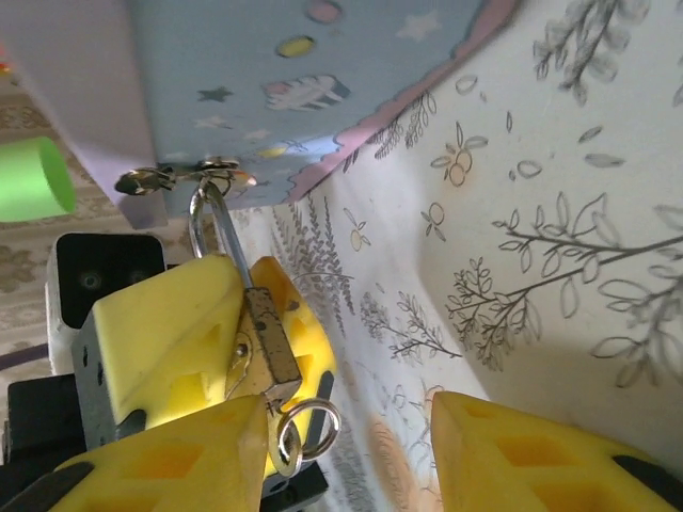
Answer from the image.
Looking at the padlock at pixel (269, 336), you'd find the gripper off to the right in this shot.
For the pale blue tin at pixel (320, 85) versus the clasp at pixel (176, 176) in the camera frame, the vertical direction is up.
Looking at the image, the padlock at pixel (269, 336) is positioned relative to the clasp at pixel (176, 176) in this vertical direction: down.
